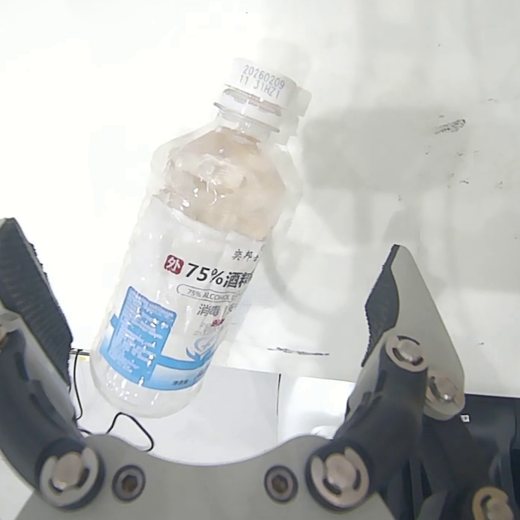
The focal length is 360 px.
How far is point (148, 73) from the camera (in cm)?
19.4
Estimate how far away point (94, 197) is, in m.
0.226
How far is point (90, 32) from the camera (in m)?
0.196
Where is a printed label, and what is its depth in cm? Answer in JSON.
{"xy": [186, 276], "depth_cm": 15.4}
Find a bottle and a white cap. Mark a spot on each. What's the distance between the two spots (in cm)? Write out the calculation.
Bottle: pixel (206, 185), depth ≈ 15.3 cm
White cap: pixel (256, 92), depth ≈ 17.0 cm
Difference across the image ≈ 5.3 cm
Depth difference = 17.0 - 15.3 = 1.7 cm
Total distance = √(difference across the image² + depth difference²) = √(5.3² + 1.7²) = 5.6 cm
